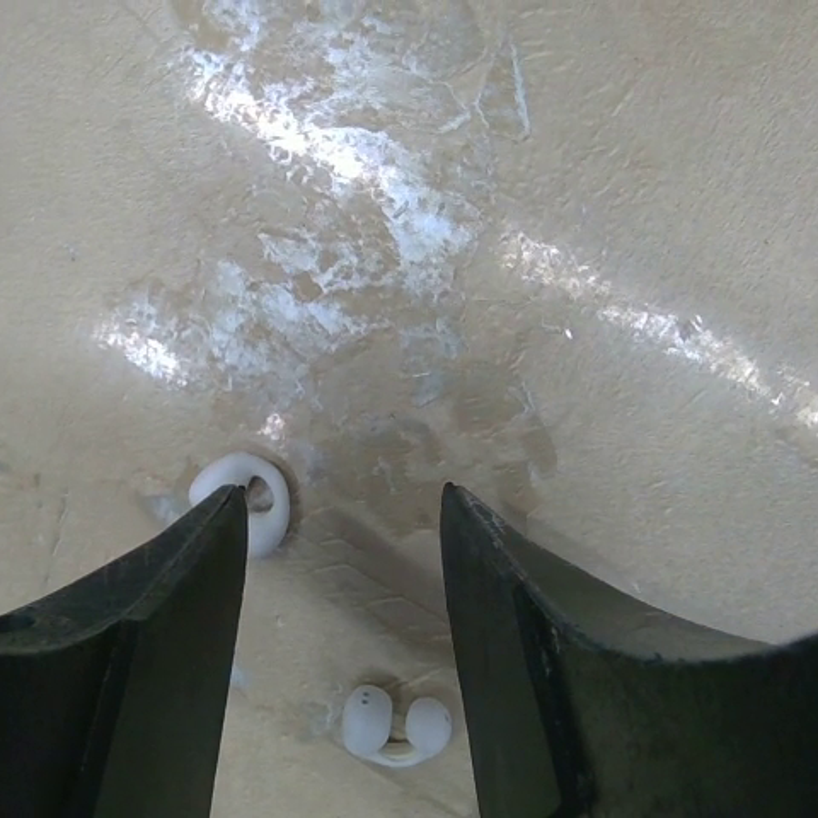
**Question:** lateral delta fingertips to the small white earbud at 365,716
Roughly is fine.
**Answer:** 6 mm right.

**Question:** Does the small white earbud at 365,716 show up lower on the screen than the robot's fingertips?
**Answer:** Yes.

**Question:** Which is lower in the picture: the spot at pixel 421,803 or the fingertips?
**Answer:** The spot at pixel 421,803.

